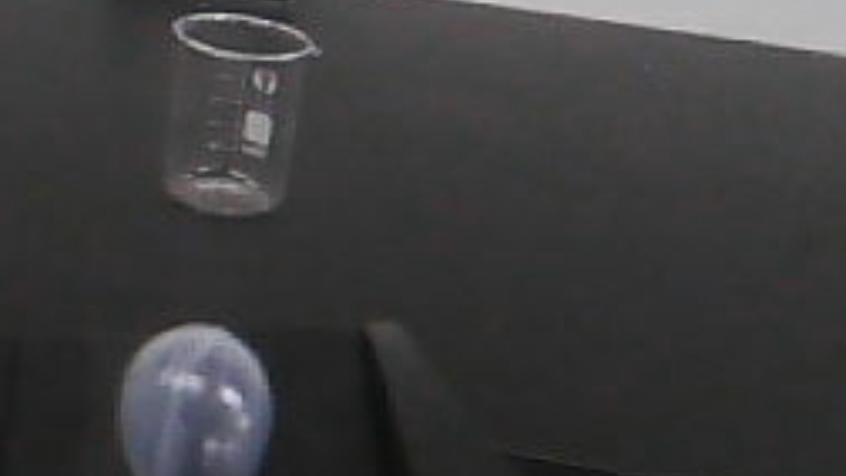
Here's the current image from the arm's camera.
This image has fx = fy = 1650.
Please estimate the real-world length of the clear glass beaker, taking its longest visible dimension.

roughly 4.5 inches

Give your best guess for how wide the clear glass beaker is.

roughly 2.7 inches

